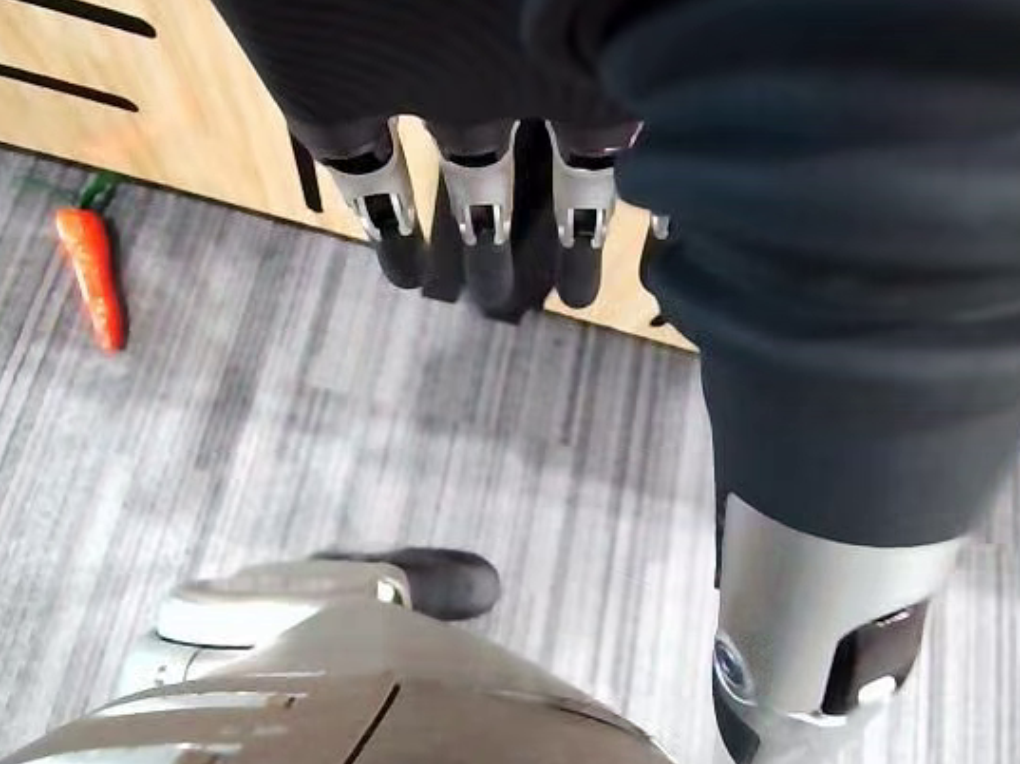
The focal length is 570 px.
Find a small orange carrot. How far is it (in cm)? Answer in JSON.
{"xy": [94, 280], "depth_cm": 59.3}
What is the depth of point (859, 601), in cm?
8.0
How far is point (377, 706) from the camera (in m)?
0.166
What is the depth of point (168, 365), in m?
0.597
